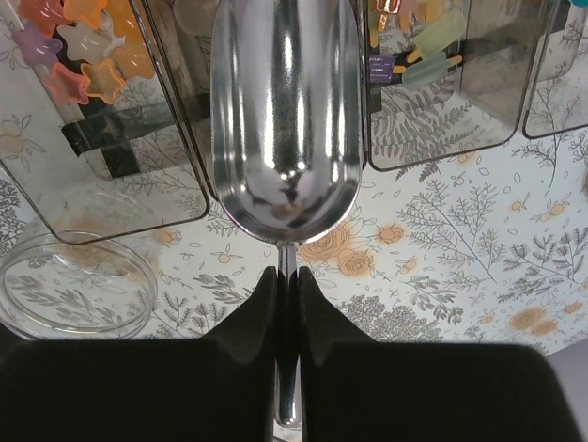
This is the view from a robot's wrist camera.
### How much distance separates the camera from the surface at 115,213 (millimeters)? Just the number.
245

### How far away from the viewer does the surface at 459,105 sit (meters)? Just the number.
0.238

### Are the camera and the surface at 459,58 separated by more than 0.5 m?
No

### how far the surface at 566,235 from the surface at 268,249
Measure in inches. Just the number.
10.7

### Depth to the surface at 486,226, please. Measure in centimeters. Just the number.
30.7

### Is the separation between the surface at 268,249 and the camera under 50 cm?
Yes

